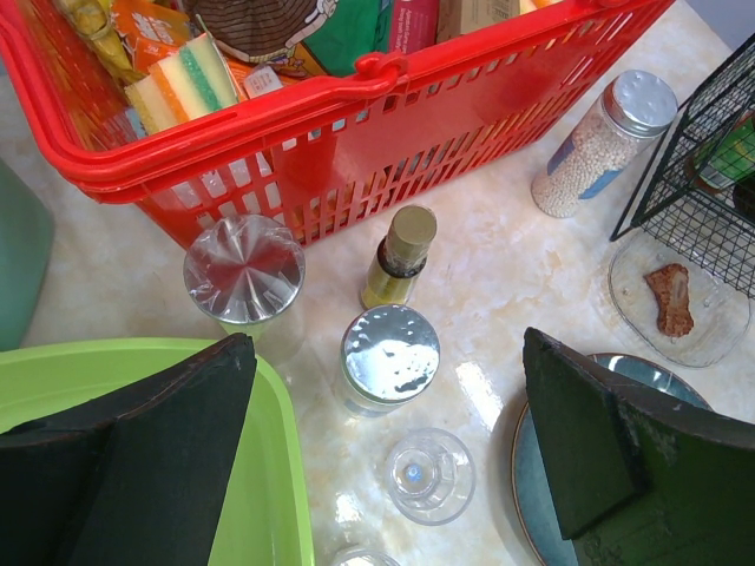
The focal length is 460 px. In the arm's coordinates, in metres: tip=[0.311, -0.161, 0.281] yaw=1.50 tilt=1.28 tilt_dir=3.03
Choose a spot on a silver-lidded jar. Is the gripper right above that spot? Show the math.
Silver-lidded jar: at (392, 344)
Spot straight below the gripper: (358, 405)
Gap right in the image ≈ 0.017 m
Gap up in the image ≈ 0.031 m
Image right, in the arm's axes = (cos(yaw), sin(yaw)) = (cos(1.50), sin(1.50)) = (0.071, 0.997)
Image up, in the arm's axes = (-sin(yaw), cos(yaw)) = (-0.997, 0.071)
Move = gap right · image right + gap up · image up = 0.017 · (0.071, 0.997) + 0.031 · (-0.997, 0.071) = (-0.030, 0.019) m
New position = tip + move = (0.311, -0.161) + (-0.030, 0.019) = (0.281, -0.142) m
Distance to move = √((-0.030)² + 0.019²) = 0.036 m
Lined up (within 0.02 m)? 0.036 ≥ 0.02, so no
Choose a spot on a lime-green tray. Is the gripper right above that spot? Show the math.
Lime-green tray: at (263, 530)
Spot straight below the gripper: (358, 405)
Gap right in the image ≈ -0.063 m
Gap up in the image ≈ -0.078 m
Image right, in the arm's axes = (cos(yaw), sin(yaw)) = (cos(1.50), sin(1.50)) = (0.071, 0.997)
Image up, in the arm's axes = (-sin(yaw), cos(yaw)) = (-0.997, 0.071)
Move = gap right · image right + gap up · image up = -0.063 · (0.071, 0.997) + (-0.078) · (-0.997, 0.071) = (0.073, -0.068) m
New position = tip + move = (0.311, -0.161) + (0.073, -0.068) = (0.384, -0.229) m
Distance to move = √(0.073² + (-0.068)²) = 0.100 m
Lined up (within 0.02 m)? 0.100 ≥ 0.02, so no
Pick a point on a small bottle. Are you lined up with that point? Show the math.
Small bottle: at (399, 260)
Spot straight below the gripper: (358, 405)
Gap right in the image ≈ 0.024 m
Gap up in the image ≈ 0.095 m
Image right, in the arm's axes = (cos(yaw), sin(yaw)) = (cos(1.50), sin(1.50)) = (0.071, 0.997)
Image up, in the arm's axes = (-sin(yaw), cos(yaw)) = (-0.997, 0.071)
Move = gap right · image right + gap up · image up = 0.024 · (0.071, 0.997) + 0.095 · (-0.997, 0.071) = (-0.093, 0.031) m
New position = tip + move = (0.311, -0.161) + (-0.093, 0.031) = (0.218, -0.130) m
Distance to move = √((-0.093)² + 0.031²) = 0.098 m
Lined up (within 0.02 m)? 0.098 ≥ 0.02, so no
